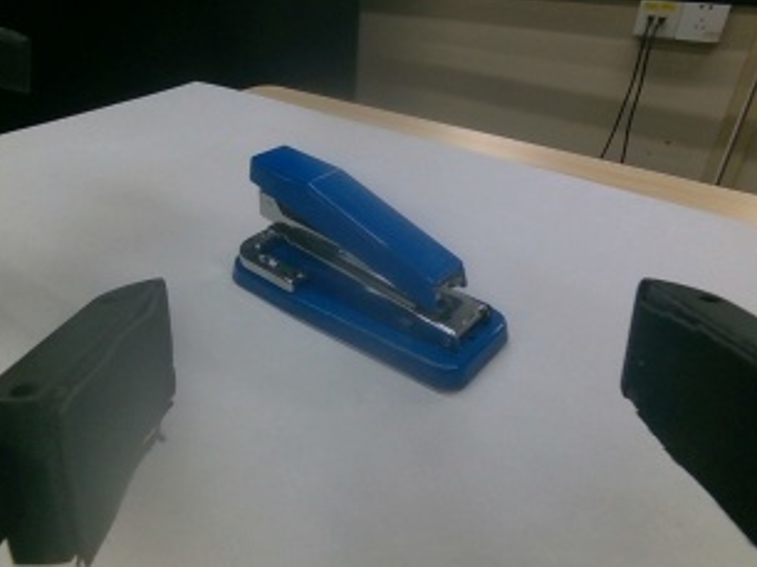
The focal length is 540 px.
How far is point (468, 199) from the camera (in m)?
0.343
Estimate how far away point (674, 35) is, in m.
1.173
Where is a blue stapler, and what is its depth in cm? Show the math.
Pixel: (342, 263)
Edge pixels: (262, 213), (506, 341)
Apparent size = √((506 − 262)² + (341 − 213)²) = 276 px
Real size ≈ 13.0 cm
Distance = focal length × real size / apparent size = 540 × 13.0 / 276 = 25.4 cm
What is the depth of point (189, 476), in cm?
17.8
